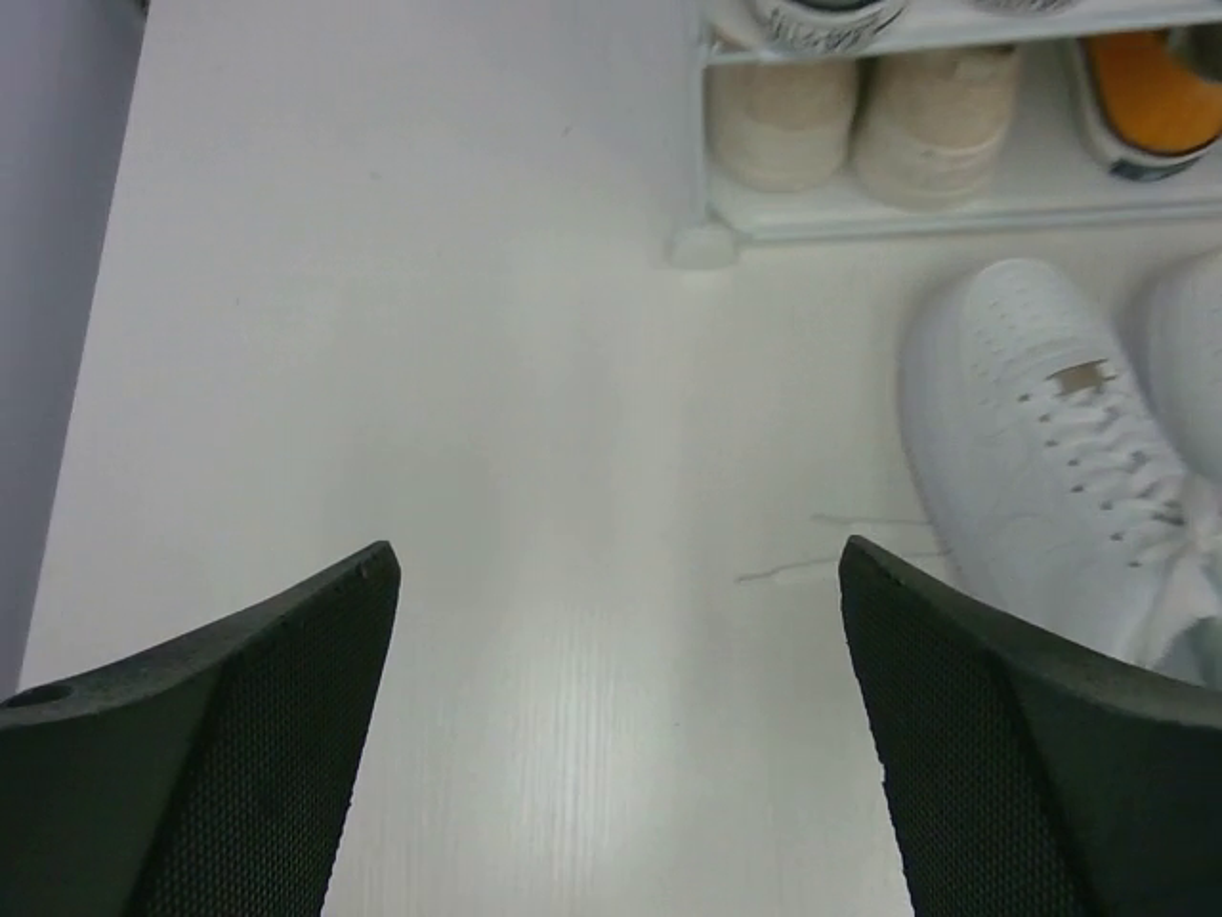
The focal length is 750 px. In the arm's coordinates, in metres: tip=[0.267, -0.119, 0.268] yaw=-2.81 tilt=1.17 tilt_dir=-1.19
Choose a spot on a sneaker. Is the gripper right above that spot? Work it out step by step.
Sneaker: at (940, 109)
Spot straight below the gripper: (673, 635)
Offset right in the picture ≈ 0.144 m
Offset up in the picture ≈ 0.251 m
Picture right, in the arm's axes = (cos(yaw), sin(yaw)) = (cos(-2.81), sin(-2.81)) = (-0.946, -0.326)
Picture up, in the arm's axes = (-sin(yaw), cos(yaw)) = (0.326, -0.946)
Move = offset right * picture right + offset up * picture up = 0.144 * (-0.946, -0.326) + 0.251 * (0.326, -0.946) = (-0.054, -0.284) m
Goal = tip + move = (0.267, -0.119) + (-0.054, -0.284) = (0.213, -0.403) m
Distance to move = sqrt((-0.054)^2 + (-0.284)^2) = 0.289 m
Lined up (within 0.02 m)? 0.289 >= 0.02, so no
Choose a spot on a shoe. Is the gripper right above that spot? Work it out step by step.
Shoe: at (1062, 501)
Spot straight below the gripper: (673, 635)
Offset right in the picture ≈ 0.171 m
Offset up in the picture ≈ 0.049 m
Picture right, in the arm's axes = (cos(yaw), sin(yaw)) = (cos(-2.81), sin(-2.81)) = (-0.946, -0.326)
Picture up, in the arm's axes = (-sin(yaw), cos(yaw)) = (0.326, -0.946)
Move = offset right * picture right + offset up * picture up = 0.171 * (-0.946, -0.326) + 0.049 * (0.326, -0.946) = (-0.146, -0.102) m
Goal = tip + move = (0.267, -0.119) + (-0.146, -0.102) = (0.121, -0.221) m
Distance to move = sqrt((-0.146)^2 + (-0.102)^2) = 0.178 m
Lined up (within 0.02 m)? 0.178 >= 0.02, so no
